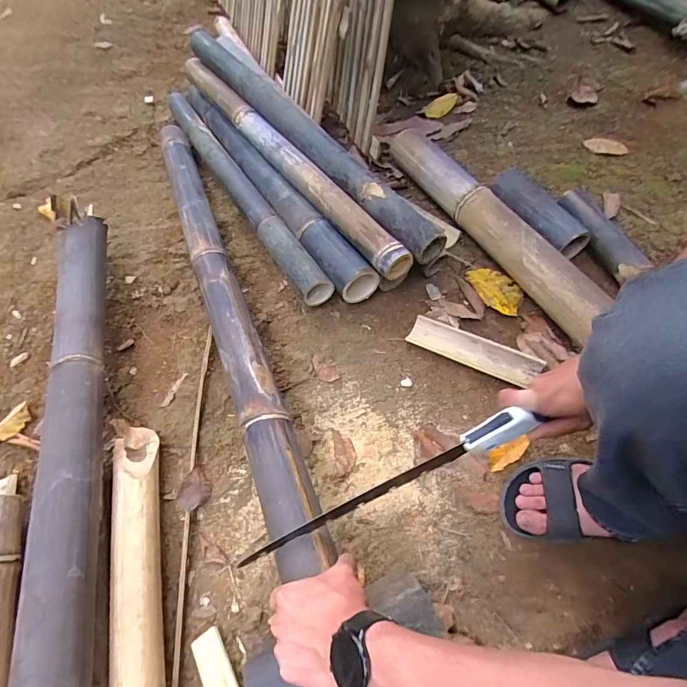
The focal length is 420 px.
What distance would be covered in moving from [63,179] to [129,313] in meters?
0.60

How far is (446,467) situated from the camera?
0.63 meters

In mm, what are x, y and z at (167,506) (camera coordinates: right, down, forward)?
(-270, 250, 637)

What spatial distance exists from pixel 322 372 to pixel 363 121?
62.5 centimetres

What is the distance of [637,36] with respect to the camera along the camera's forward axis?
3.646 ft

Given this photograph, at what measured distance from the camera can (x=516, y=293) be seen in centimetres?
78.0

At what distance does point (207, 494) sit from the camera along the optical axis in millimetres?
637

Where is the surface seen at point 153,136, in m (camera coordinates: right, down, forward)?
(-0.546, -0.596, 1.197)

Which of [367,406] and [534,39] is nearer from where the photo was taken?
[367,406]

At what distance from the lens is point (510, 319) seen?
75.8cm

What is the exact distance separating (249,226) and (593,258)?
0.71 metres

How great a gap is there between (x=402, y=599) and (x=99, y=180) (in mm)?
1211

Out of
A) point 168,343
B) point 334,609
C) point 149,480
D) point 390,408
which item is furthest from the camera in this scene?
point 168,343

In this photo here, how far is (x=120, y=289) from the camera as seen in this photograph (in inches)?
34.28

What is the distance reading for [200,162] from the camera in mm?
1085

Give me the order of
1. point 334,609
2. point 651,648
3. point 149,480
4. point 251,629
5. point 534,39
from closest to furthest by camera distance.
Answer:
1. point 334,609
2. point 651,648
3. point 251,629
4. point 149,480
5. point 534,39

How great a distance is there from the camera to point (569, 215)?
77.9cm

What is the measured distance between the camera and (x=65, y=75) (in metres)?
1.47

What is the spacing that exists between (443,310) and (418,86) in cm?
75.8

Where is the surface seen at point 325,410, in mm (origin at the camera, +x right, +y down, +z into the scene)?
(-30, 114, 702)

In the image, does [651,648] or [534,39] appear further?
[534,39]

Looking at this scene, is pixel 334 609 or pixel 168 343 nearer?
pixel 334 609

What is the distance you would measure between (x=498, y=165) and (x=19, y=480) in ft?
3.76
